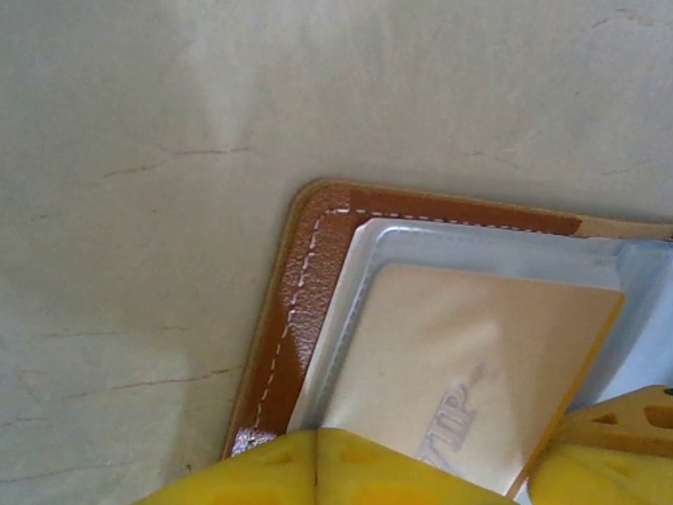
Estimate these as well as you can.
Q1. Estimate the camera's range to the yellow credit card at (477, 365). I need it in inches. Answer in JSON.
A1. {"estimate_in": 4}

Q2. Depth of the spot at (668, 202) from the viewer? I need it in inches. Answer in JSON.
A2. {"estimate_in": 5}

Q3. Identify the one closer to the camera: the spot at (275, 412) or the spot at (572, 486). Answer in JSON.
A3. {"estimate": "spot at (275, 412)"}

